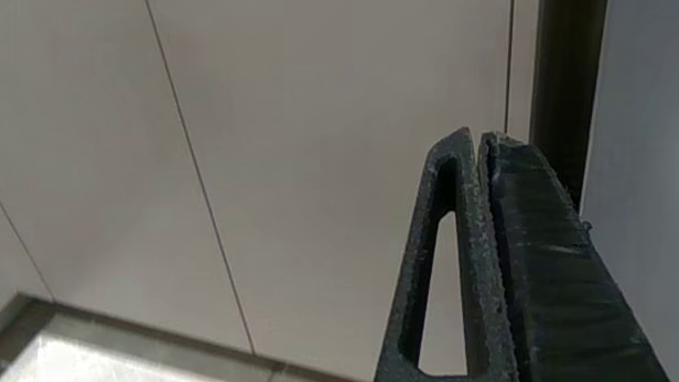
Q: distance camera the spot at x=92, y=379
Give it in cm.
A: 108.9 centimetres
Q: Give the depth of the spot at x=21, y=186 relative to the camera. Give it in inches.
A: 35.6 inches
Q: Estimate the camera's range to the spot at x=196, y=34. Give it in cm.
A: 63.5 centimetres
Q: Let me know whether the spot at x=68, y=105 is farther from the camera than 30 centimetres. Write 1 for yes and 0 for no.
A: 1
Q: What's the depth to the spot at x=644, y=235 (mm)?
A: 491 millimetres
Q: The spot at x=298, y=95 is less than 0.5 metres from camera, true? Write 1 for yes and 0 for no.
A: 0
